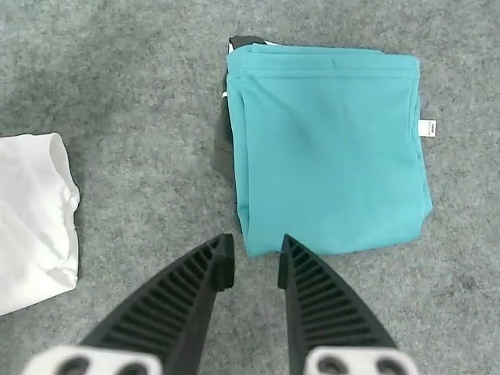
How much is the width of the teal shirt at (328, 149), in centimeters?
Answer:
15.1
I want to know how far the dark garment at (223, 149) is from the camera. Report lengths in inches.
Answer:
11.6
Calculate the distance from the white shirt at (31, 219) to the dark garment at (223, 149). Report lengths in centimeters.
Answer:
16.6
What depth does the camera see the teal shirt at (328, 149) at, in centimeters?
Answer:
27.9
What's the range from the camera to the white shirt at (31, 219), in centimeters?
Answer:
28.8
